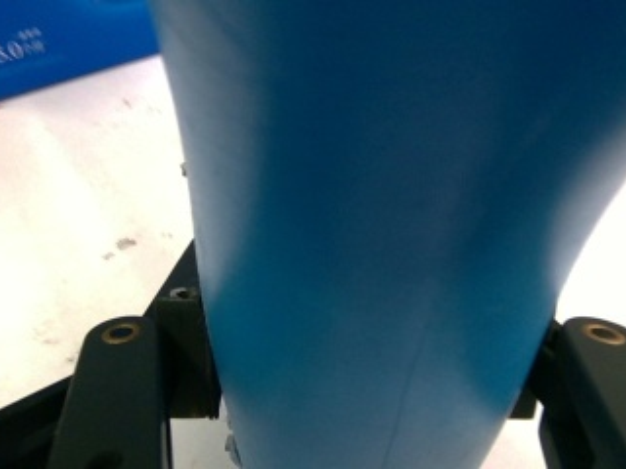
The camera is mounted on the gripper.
Depth estimate for point (4, 350), please.
The camera is separated from point (4, 350) by 6.3 inches.

Depth estimate for point (272, 180), please.
The camera is separated from point (272, 180) by 1.8 inches.

Depth estimate for point (423, 382), please.
The camera is separated from point (423, 382) by 2.4 inches.

Depth estimate for point (347, 426), please.
The camera is separated from point (347, 426) by 2.7 inches.

Depth estimate for point (18, 315), please.
The camera is separated from point (18, 315) by 6.7 inches.

Depth estimate for point (360, 438), please.
The camera is separated from point (360, 438) by 2.7 inches.

How far is point (360, 438) to point (272, 180)?
Point (272, 180) lies at a distance from point (360, 438) of about 1.9 inches.

